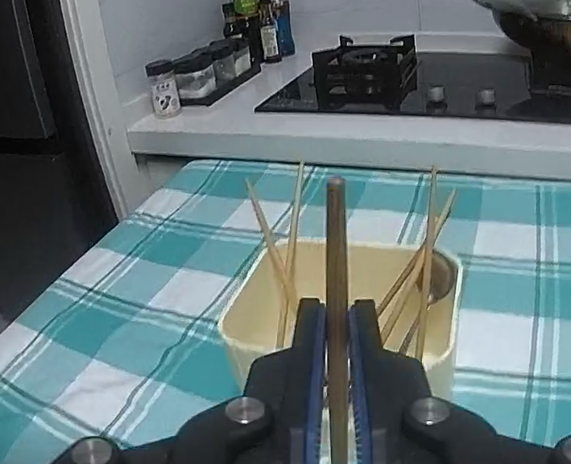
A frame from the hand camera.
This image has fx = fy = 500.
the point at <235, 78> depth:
110 cm
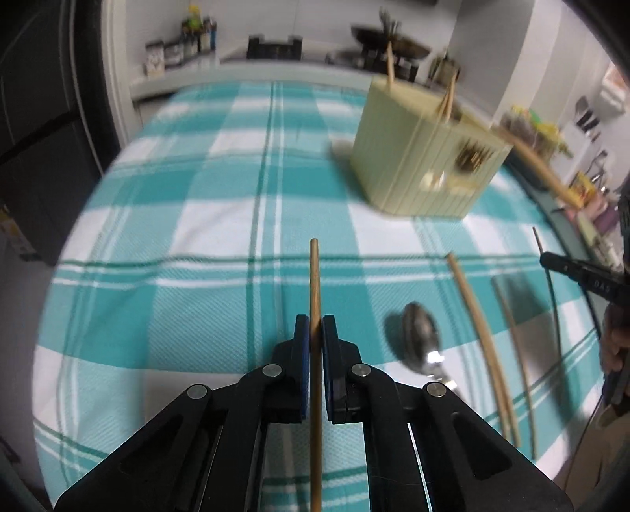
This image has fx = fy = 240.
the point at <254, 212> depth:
23 cm
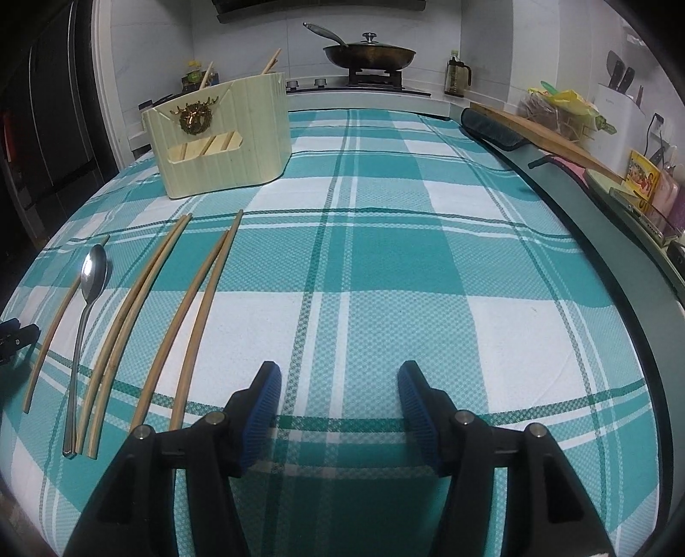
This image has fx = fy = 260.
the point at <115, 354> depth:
12 cm
